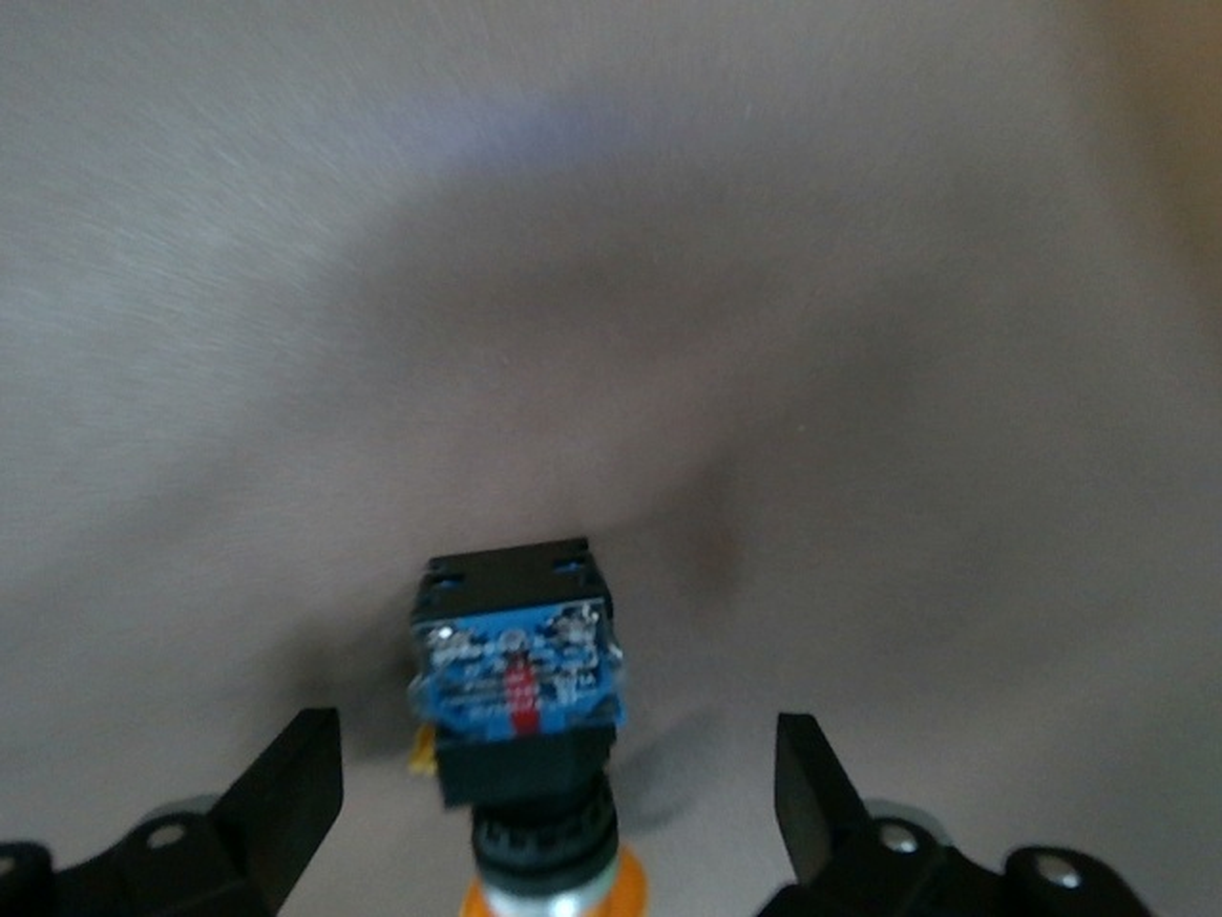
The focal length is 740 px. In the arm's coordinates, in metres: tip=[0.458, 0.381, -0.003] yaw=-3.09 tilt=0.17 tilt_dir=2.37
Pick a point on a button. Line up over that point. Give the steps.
Button: pixel (522, 715)
Going straight down, the gripper lands at: (567, 730)
Offset right in the image ~ -0.009 m
Offset up in the image ~ 0.023 m
Image right, in the arm's axes = (cos(yaw), sin(yaw)) = (cos(-3.09), sin(-3.09)) = (-0.999, -0.052)
Image up, in the arm's axes = (-sin(yaw), cos(yaw)) = (0.052, -0.999)
Move = offset right * image right + offset up * image up = -0.009 * (-0.999, -0.052) + 0.023 * (0.052, -0.999) = (0.010, -0.023) m
Target = tip + move = (0.458, 0.381) + (0.010, -0.023) = (0.468, 0.358) m
Distance to move = sqrt(0.010**2 + (-0.023)**2) = 0.025 m
Lined up already (within 0.02 m)? 0.025 >= 0.02, so no
